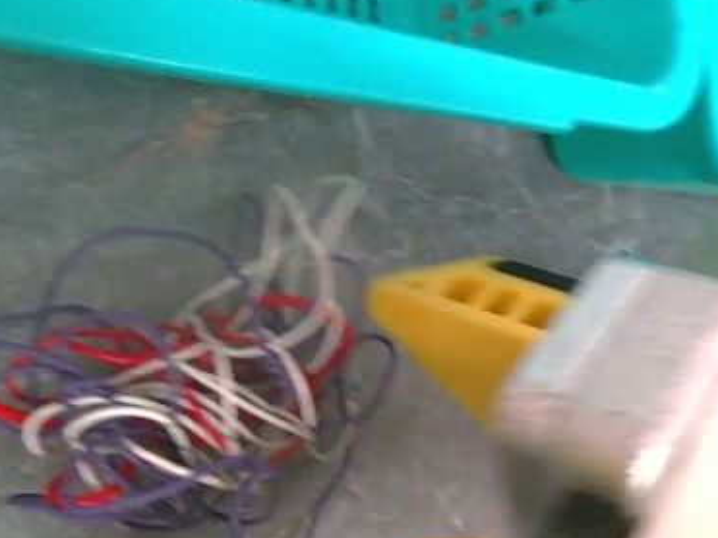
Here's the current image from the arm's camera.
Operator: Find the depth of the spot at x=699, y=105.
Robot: Maybe 22.7 centimetres.
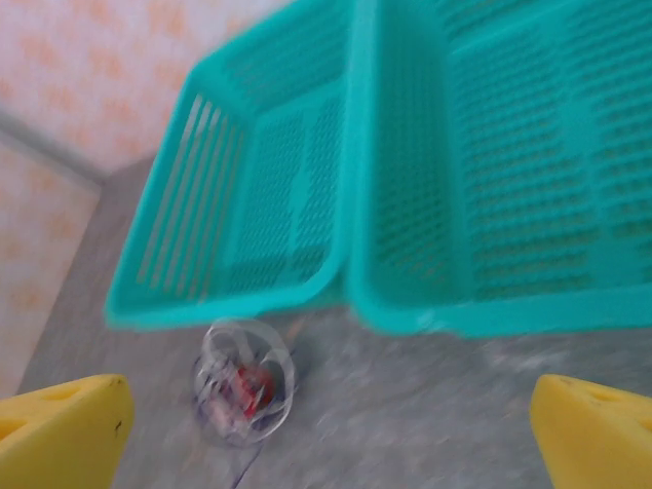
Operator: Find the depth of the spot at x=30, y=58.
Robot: Maybe 57.0 centimetres.
